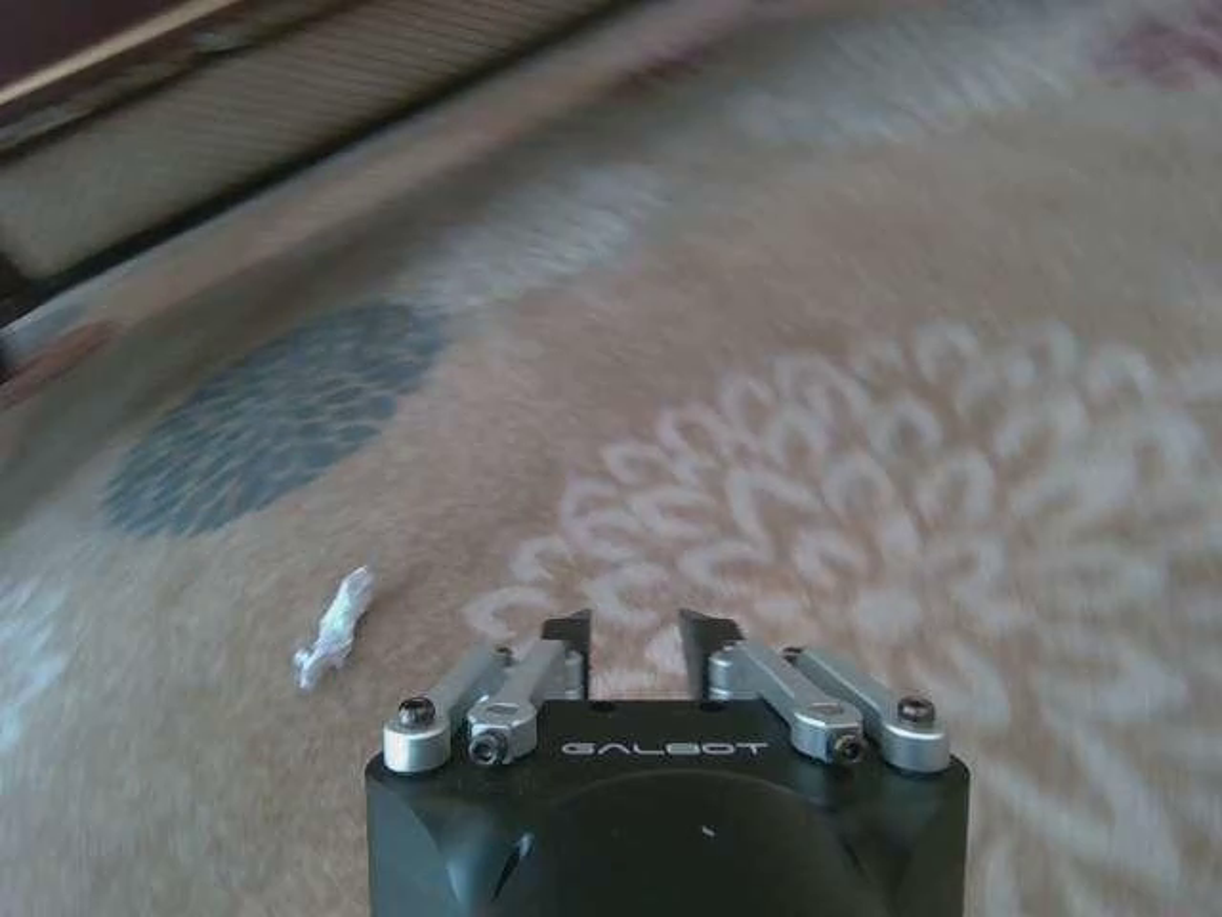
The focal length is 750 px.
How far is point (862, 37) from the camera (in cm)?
97.0
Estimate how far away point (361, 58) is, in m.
1.563
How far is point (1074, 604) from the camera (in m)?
0.307
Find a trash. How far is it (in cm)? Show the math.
Position in the image: (337, 625)
Endpoints: (300, 686), (372, 576)
Size in pixels = √((372 − 300)² + (686 − 576)²) = 131 px
Physical size ≈ 7.5 cm
Distance = focal length × physical size ÷ size in pixels = 750 × 7.5 ÷ 131 = 42.9 cm
